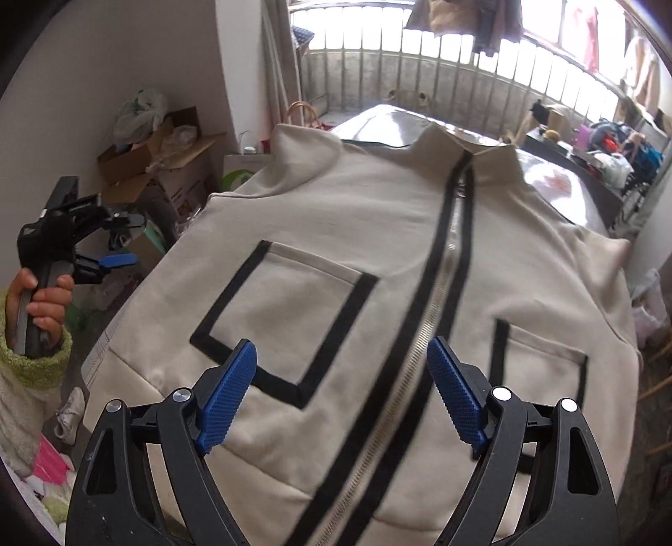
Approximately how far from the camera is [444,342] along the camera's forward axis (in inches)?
4.17

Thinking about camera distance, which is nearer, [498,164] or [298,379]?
[298,379]

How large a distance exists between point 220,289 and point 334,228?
0.130 metres

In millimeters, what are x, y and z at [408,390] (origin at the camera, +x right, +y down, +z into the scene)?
(45, 81, 164)

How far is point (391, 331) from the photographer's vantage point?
0.641ft

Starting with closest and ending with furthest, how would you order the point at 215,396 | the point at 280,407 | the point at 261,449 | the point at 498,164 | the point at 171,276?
1. the point at 215,396
2. the point at 261,449
3. the point at 280,407
4. the point at 171,276
5. the point at 498,164

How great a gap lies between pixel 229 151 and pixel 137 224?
469 mm

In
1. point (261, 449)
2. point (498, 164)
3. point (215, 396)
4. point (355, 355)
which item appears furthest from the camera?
point (498, 164)

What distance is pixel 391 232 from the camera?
0.868 ft

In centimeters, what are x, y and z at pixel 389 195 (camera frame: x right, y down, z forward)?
(5.7, -10.0, 30.8)

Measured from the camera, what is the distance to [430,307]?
20.9cm

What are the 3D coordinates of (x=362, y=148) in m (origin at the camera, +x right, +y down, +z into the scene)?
(0.030, -0.206, 0.382)

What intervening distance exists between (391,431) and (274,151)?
36.8 cm

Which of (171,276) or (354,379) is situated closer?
(354,379)

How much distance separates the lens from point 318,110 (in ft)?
5.791

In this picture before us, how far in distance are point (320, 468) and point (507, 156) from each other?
0.422 meters

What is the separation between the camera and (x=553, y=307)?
0.200m

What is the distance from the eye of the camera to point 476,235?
0.266 m

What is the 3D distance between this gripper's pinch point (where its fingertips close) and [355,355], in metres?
0.059

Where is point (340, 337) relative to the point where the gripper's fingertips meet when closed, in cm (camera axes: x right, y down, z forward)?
(-0.4, 1.1, 6.4)

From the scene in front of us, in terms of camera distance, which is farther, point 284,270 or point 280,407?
point 284,270

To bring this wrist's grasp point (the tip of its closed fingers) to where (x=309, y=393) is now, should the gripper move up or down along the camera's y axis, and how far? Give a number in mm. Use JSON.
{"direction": "down", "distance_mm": 45}

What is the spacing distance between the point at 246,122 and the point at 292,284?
96.5 centimetres

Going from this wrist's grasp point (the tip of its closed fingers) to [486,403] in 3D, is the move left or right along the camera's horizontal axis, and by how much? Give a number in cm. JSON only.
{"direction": "right", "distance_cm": 4.6}

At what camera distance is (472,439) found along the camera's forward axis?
6.2 centimetres

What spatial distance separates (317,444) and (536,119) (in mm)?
1891

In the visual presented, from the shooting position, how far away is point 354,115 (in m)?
1.837
